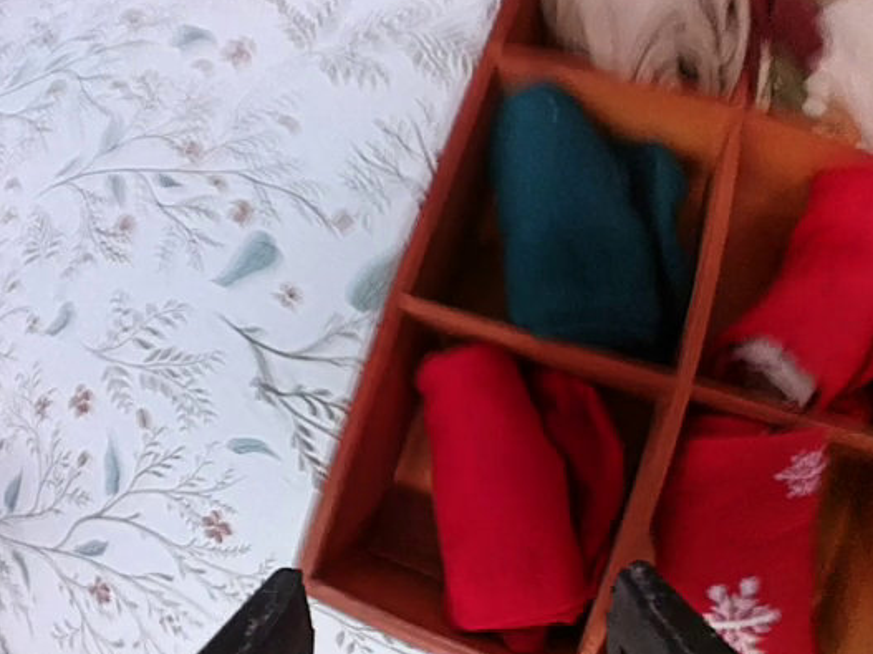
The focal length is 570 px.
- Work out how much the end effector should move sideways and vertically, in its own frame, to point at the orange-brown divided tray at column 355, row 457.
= 3.0 cm to the left / 2.1 cm down
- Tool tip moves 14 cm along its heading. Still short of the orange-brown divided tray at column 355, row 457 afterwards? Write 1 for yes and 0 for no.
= 0
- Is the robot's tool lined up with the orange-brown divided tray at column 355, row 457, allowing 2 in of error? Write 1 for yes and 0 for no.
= 1
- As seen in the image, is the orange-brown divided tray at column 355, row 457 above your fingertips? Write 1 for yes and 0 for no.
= 1
